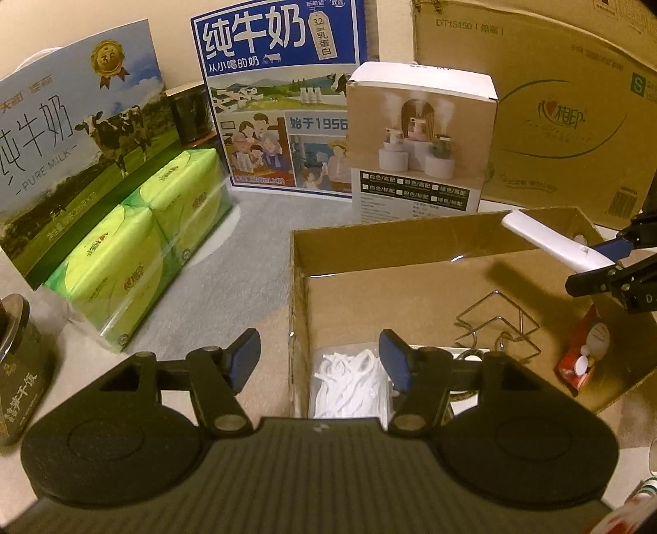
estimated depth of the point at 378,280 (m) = 0.307
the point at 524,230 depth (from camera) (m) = 0.213
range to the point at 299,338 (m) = 0.217
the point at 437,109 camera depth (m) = 0.220
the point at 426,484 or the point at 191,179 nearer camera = point at 426,484
